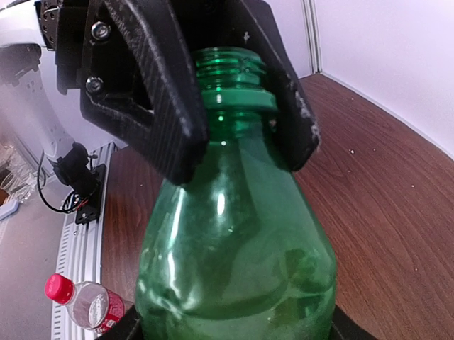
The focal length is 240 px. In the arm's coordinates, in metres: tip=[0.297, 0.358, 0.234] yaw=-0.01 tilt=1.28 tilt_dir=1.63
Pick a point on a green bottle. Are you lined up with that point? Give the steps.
Green bottle: at (238, 260)
Going straight down, the gripper lands at: (234, 297)
Error right in the image ≈ 0.012 m
Error up in the image ≈ -0.010 m (measured in the arm's xy plane; from this camera angle, the point appears above the landing spot)
Image right, in the arm's axes = (cos(yaw), sin(yaw)) = (cos(-0.01), sin(-0.01)) = (1.000, -0.010)
Image up, in the arm's axes = (-sin(yaw), cos(yaw)) = (0.010, 1.000)
Move = error right × image right + error up × image up = 0.012 × (1.000, -0.010) + (-0.010) × (0.010, 1.000) = (0.012, -0.010) m
New position = tip + move = (0.297, 0.358) + (0.012, -0.010) = (0.309, 0.348) m
Distance to move = √(0.012² + (-0.010)²) = 0.016 m
Lined up (within 0.02 m)? 0.016 < 0.02, so yes
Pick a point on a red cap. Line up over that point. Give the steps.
Red cap: at (59, 286)
Going straight down, the gripper lands at: (234, 297)
Error right in the image ≈ -0.194 m
Error up in the image ≈ 0.024 m
Image right, in the arm's axes = (cos(yaw), sin(yaw)) = (cos(-0.01), sin(-0.01)) = (1.000, -0.010)
Image up, in the arm's axes = (-sin(yaw), cos(yaw)) = (0.010, 1.000)
Move = error right × image right + error up × image up = -0.194 × (1.000, -0.010) + 0.024 × (0.010, 1.000) = (-0.194, 0.026) m
New position = tip + move = (0.297, 0.358) + (-0.194, 0.026) = (0.103, 0.384) m
Distance to move = √((-0.194)² + 0.026²) = 0.196 m
Lined up already (within 0.02 m)? 0.196 ≥ 0.02, so no
